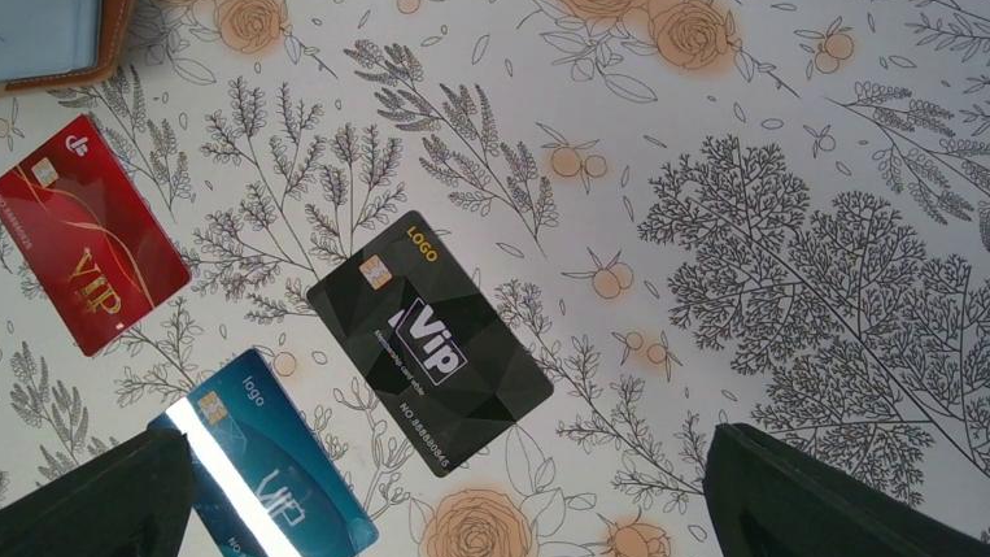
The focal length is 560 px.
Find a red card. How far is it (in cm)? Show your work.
Location: (105, 262)
Edge pixels: (33, 271), (140, 200)
Apparent size = √((140 − 33)² + (271 − 200)²) = 128 px
True size ≈ 5.3 cm
Depth = focal length × true size / apparent size = 560 × 5.3 / 128 = 23.2 cm
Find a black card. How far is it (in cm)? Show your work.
Location: (457, 379)
Edge pixels: (357, 252), (497, 434)
Apparent size = √((497 − 357)² + (434 − 252)²) = 230 px
True size ≈ 8.5 cm
Depth = focal length × true size / apparent size = 560 × 8.5 / 230 = 20.7 cm
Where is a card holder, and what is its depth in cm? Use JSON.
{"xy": [90, 44], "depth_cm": 21.7}
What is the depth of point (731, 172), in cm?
20.2
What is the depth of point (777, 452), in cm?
7.8
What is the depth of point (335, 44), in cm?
22.1
